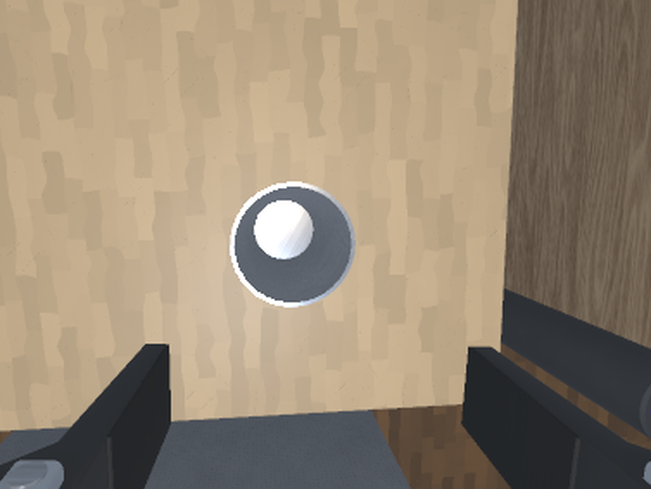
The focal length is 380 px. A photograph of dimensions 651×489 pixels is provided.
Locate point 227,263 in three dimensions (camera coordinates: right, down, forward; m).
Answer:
(-0.097, 0.018, 0.365)

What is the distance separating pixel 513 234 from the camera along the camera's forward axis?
0.86 metres

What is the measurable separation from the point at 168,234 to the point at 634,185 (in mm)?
639

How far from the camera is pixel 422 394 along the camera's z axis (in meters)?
0.42

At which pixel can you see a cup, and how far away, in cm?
(292, 244), 37.0 cm

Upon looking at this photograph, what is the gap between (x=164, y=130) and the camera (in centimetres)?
33.7

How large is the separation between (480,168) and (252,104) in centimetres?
23.0

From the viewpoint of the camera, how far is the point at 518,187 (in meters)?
0.84

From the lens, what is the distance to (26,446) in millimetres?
778

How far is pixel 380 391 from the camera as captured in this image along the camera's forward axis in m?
0.41

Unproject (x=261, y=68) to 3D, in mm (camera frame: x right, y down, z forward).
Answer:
(-60, -163, 344)

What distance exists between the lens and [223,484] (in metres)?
0.71

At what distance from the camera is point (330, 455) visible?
0.81 meters
